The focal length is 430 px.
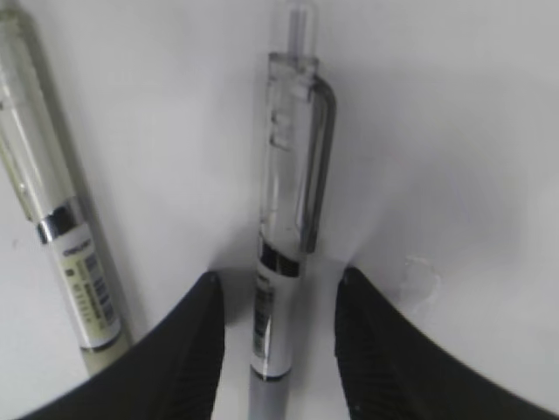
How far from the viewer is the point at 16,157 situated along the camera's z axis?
9.7 cm

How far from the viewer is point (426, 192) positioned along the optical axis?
10.6 cm

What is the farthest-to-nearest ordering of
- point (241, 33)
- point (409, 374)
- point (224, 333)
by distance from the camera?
point (224, 333)
point (241, 33)
point (409, 374)

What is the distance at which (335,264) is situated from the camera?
0.376 ft

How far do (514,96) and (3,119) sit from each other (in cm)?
11.2

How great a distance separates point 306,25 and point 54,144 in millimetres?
63

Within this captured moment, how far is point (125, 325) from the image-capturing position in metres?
0.125

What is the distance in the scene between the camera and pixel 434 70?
0.311ft

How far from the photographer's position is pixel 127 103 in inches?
3.95

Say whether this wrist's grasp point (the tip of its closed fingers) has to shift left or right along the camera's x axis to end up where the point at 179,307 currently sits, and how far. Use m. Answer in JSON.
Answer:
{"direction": "left", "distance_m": 0.021}

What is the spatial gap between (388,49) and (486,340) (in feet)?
0.279

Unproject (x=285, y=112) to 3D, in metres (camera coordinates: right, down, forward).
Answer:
(0.001, -0.018, 0.097)

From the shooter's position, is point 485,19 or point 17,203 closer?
point 485,19

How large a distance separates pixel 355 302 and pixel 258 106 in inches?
1.95

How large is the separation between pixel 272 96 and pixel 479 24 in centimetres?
4.6

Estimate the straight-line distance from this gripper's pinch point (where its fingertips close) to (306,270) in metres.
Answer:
0.011

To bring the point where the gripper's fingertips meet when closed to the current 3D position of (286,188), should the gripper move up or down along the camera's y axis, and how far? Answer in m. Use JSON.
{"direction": "up", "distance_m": 0.027}

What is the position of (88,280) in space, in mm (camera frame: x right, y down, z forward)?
(-49, 22, 109)

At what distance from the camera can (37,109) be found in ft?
0.314

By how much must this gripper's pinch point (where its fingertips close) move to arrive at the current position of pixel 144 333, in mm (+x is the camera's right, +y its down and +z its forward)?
(-39, 16, 6)

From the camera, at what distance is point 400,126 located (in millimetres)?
100

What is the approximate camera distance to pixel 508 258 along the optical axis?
11.1 cm

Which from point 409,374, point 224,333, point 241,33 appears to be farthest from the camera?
point 224,333

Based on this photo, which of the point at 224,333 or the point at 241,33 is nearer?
the point at 241,33

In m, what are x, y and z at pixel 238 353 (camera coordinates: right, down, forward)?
(-0.013, 0.048, 0.128)
